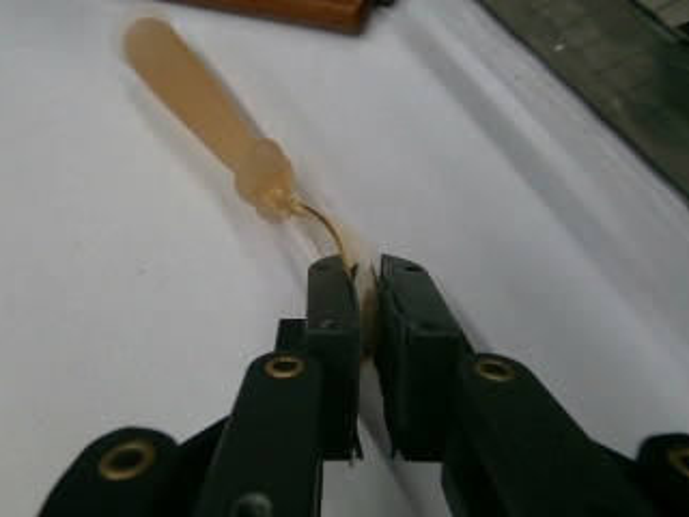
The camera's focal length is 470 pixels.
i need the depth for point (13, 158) 14.3 centimetres
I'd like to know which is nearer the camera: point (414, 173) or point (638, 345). Point (638, 345)
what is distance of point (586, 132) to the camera 13.5 centimetres
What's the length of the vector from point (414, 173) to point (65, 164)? 10.7 centimetres
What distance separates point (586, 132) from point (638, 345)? 6.0 centimetres
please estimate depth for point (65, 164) 14.1 centimetres
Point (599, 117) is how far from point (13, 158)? 17.8 centimetres
